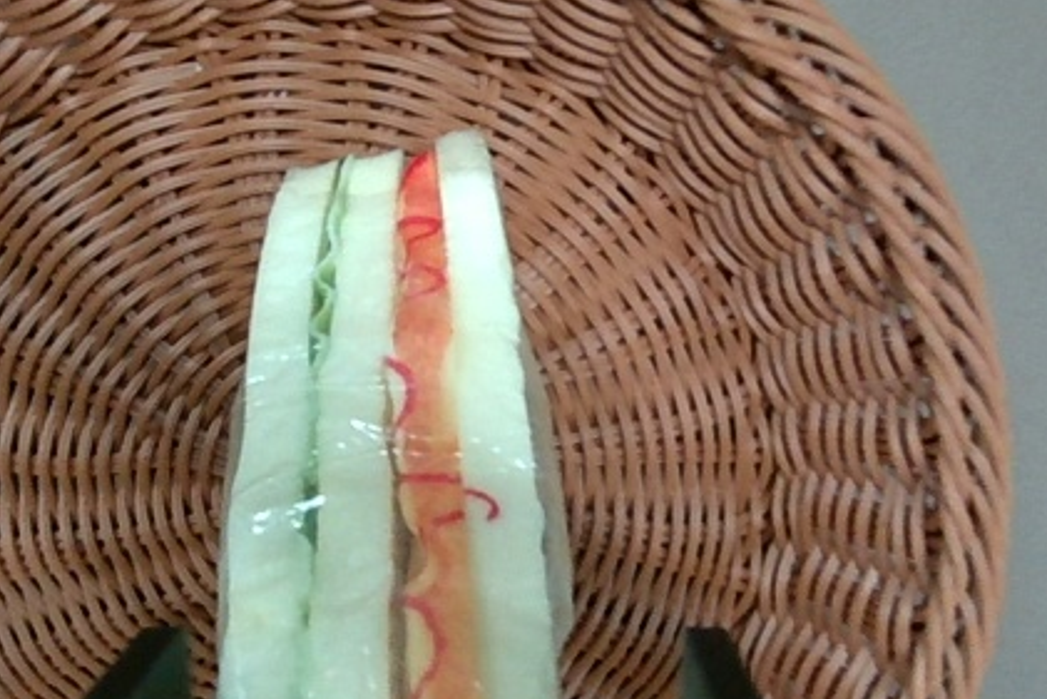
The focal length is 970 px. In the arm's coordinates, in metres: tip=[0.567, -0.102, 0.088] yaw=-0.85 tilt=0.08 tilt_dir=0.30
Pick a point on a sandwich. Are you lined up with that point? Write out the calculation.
Sandwich: pixel (396, 563)
Going straight down, the gripper lands at: (442, 657)
Offset right in the picture ~ -0.006 m
Offset up in the picture ~ 0.020 m
Picture right, in the arm's axes = (cos(yaw), sin(yaw)) = (cos(-0.85), sin(-0.85)) = (0.660, -0.751)
Picture up, in the arm's axes = (-sin(yaw), cos(yaw)) = (0.751, 0.660)
Move = offset right * picture right + offset up * picture up = -0.006 * (0.660, -0.751) + 0.020 * (0.751, 0.660) = (0.011, 0.018) m
Goal = tip + move = (0.567, -0.102) + (0.011, 0.018) = (0.578, -0.084) m
Length of the move = sqrt(0.011**2 + 0.018**2) = 0.021 m
Lined up (within 0.02 m)? 0.021 >= 0.02, so no
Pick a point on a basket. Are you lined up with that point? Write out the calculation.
Basket: pixel (757, 237)
Going straight down, the gripper lands at: (442, 657)
Offset right in the picture ~ 0.071 m
Offset up in the picture ~ 0.071 m
Picture right, in the arm's axes = (cos(yaw), sin(yaw)) = (cos(-0.85), sin(-0.85)) = (0.660, -0.751)
Picture up, in the arm's axes = (-sin(yaw), cos(yaw)) = (0.751, 0.660)
Move = offset right * picture right + offset up * picture up = 0.071 * (0.660, -0.751) + 0.071 * (0.751, 0.660) = (0.100, -0.006) m
Goal = tip + move = (0.567, -0.102) + (0.100, -0.006) = (0.667, -0.108) m
Length of the move = sqrt(0.100**2 + (-0.006)**2) = 0.100 m
Lined up (within 0.02 m)? 0.100 >= 0.02, so no
